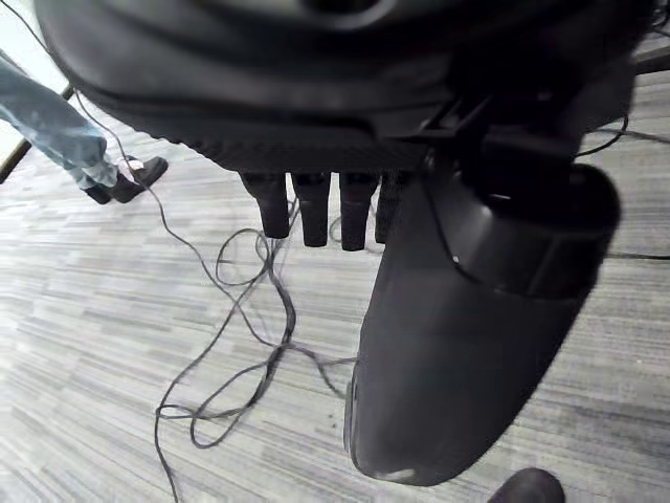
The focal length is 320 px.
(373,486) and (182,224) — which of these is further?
(182,224)

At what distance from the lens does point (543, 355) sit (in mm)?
59

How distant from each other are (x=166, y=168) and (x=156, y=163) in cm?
4.1

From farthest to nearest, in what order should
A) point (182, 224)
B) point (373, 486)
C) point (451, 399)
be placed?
1. point (182, 224)
2. point (373, 486)
3. point (451, 399)

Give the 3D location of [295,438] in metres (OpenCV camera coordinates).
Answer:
(-0.105, 0.339, 0.616)

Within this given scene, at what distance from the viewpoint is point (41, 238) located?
1.471 m

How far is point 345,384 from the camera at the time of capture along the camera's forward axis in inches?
24.71

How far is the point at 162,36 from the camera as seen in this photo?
43 millimetres

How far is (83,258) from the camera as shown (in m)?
1.240

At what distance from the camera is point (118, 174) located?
4.124ft

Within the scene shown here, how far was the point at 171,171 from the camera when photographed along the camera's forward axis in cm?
130.6

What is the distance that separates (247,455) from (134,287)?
0.705 metres

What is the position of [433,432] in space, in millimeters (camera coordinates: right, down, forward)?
(21, 42, 78)

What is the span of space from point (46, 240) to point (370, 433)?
1.934 metres

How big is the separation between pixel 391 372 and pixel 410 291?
2.5 cm

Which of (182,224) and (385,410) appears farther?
(182,224)

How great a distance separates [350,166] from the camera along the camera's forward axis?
75 mm

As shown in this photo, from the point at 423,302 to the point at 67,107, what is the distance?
141.8 centimetres

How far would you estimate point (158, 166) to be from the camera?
1323 mm

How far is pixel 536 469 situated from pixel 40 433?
124.2 cm

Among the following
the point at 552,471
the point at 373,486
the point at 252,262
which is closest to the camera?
the point at 552,471

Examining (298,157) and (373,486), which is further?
(373,486)

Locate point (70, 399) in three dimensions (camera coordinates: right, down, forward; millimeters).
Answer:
(-801, 390, 901)
